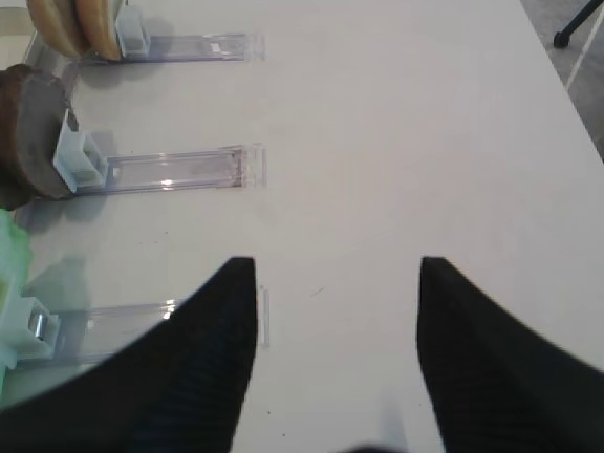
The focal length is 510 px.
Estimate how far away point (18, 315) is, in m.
0.249
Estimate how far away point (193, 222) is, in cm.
33.0
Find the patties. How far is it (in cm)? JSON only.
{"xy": [33, 144], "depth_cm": 28.3}
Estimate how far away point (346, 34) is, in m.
0.466
